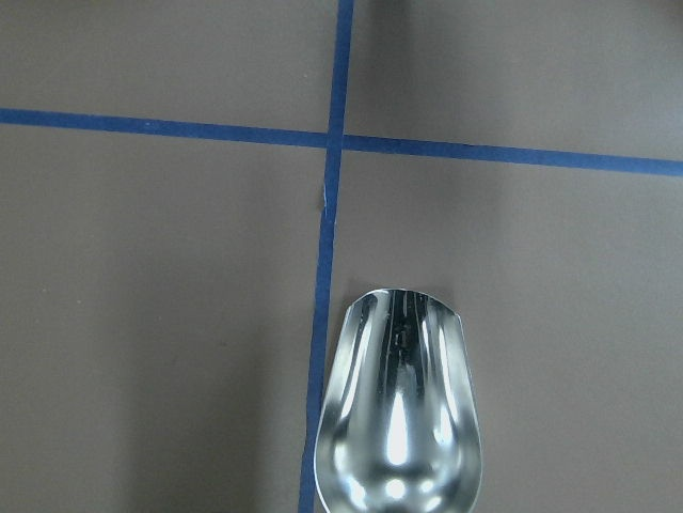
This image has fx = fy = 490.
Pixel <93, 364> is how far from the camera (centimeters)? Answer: 32.2 centimetres
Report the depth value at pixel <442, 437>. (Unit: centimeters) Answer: 30.4 centimetres
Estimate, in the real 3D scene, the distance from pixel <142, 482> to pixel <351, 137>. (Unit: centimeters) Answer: 26.5 centimetres
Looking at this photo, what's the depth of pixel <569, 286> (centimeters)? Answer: 33.0 centimetres
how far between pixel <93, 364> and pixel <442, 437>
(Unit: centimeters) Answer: 22.9 centimetres
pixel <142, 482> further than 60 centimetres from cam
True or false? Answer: false
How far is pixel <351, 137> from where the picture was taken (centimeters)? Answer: 32.9 centimetres
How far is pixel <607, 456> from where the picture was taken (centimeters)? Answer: 32.8 centimetres
